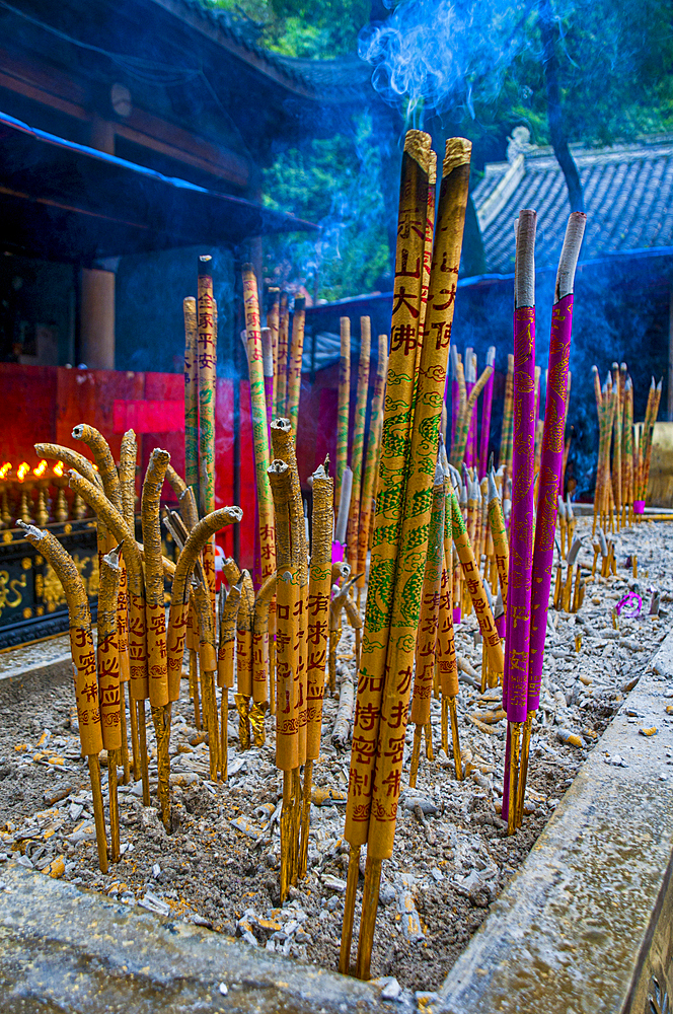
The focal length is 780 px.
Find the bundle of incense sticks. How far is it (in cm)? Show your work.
Pixel: (400, 527)
Endpoints: (358, 971), (455, 138)
Apparent size = sqrt((455 - 358)**2 + (971 - 138)**2) = 839 px
Physical size ~ 69.9 cm
Distance = focal length * physical size / apparent size = 780 * 69.9 / 839 = 65.0 cm
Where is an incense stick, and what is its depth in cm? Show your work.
Pixel: (412, 533)
Endpoints: (363, 978), (460, 138)
Apparent size = sqrt((460 - 363)**2 + (978 - 138)**2) = 846 px
Physical size ~ 70.1 cm
Distance = focal length * physical size / apparent size = 780 * 70.1 / 846 = 64.6 cm
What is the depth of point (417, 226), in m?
0.619
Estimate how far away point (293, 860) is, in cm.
78.4
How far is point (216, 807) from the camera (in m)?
0.939
